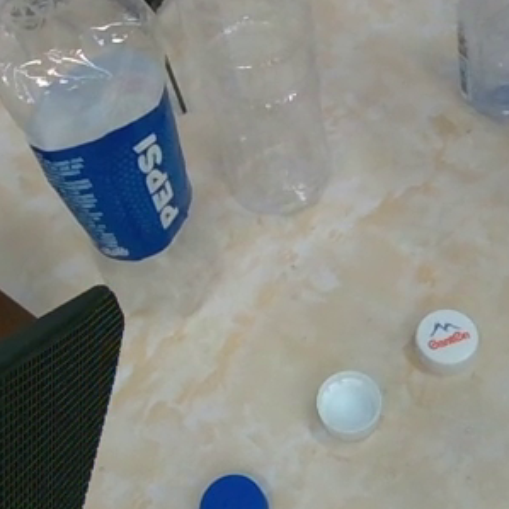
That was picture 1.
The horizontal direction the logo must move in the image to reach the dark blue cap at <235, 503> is right.
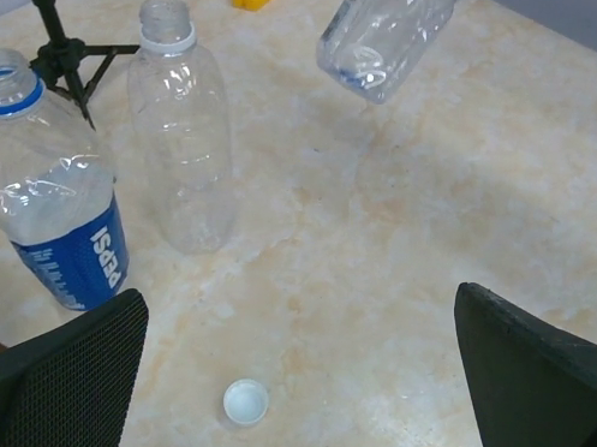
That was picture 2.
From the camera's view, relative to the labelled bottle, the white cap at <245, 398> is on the right.
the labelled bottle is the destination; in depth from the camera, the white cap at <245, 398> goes closer
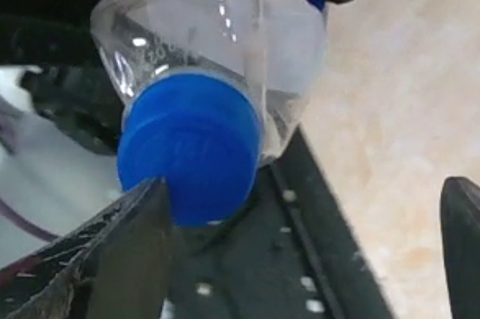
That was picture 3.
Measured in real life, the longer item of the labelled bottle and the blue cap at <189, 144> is the labelled bottle.
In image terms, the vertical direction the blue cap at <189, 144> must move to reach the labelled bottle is up.
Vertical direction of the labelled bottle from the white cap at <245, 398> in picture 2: up
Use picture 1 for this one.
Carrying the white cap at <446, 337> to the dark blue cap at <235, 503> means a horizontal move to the left in the frame.
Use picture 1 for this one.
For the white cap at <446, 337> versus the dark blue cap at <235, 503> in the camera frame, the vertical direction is up.
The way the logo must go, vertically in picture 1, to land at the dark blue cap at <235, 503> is down.
